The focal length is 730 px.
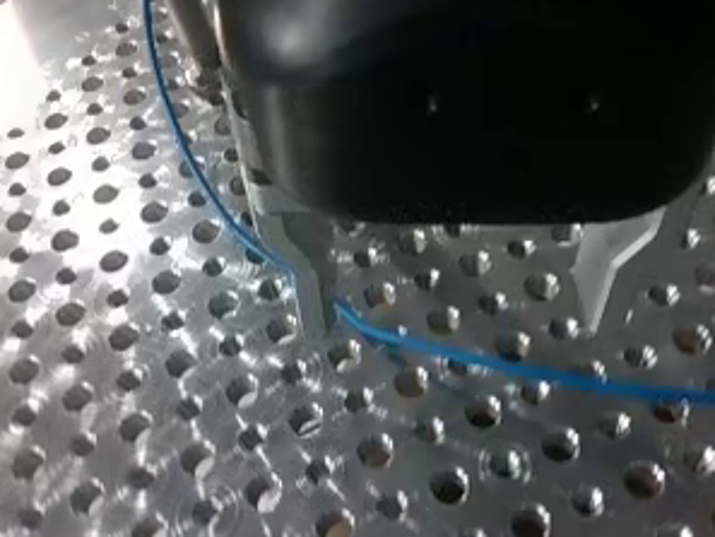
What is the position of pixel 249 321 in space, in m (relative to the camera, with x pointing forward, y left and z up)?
(0.207, 0.030, -0.015)

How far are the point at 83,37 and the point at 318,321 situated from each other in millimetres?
190

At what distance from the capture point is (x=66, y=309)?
22.0 centimetres

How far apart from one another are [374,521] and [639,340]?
0.264ft

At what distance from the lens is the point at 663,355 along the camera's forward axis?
0.592 ft

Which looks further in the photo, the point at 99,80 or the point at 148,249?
the point at 99,80

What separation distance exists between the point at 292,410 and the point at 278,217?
71 mm

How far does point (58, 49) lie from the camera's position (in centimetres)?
29.2

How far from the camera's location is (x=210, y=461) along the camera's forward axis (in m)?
0.186

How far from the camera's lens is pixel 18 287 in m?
0.228

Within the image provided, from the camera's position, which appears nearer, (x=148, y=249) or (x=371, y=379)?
(x=371, y=379)

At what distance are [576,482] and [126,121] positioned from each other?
19.1 centimetres

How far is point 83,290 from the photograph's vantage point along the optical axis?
0.223 m

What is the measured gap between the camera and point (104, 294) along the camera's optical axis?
0.725 feet

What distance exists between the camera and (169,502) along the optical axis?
18.2 centimetres

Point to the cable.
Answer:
[559, 381]

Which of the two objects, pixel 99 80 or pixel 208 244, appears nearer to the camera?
pixel 208 244

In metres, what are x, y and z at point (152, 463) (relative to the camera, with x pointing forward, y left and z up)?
(0.188, 0.052, -0.049)
